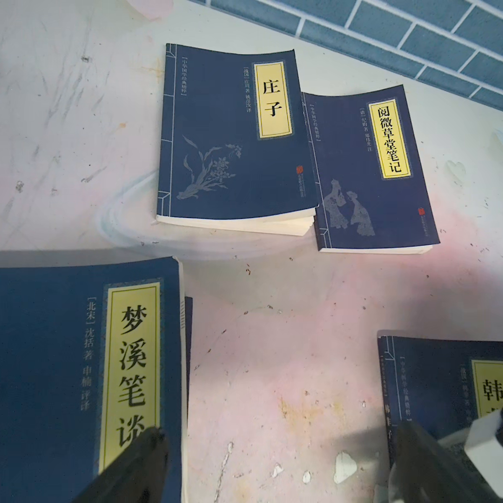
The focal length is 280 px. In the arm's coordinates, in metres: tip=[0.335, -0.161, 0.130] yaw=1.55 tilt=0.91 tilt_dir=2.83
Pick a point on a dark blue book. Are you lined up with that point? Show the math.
Dark blue book: at (447, 381)
Going straight down, the gripper lands at: (222, 410)
Gap right in the image ≈ 0.201 m
Gap up in the image ≈ 0.018 m
Image right, in the arm's axes = (cos(yaw), sin(yaw)) = (cos(1.55), sin(1.55)) = (0.021, 1.000)
Image up, in the arm's axes = (-sin(yaw), cos(yaw)) = (-1.000, 0.021)
Move = gap right × image right + gap up × image up = 0.201 × (0.021, 1.000) + 0.018 × (-1.000, 0.021) = (-0.014, 0.201) m
Goal = tip + move = (0.335, -0.161) + (-0.014, 0.201) = (0.321, 0.040) m
Distance to move = √((-0.014)² + 0.201²) = 0.201 m
Lined up (within 0.02 m)? 0.201 ≥ 0.02, so no
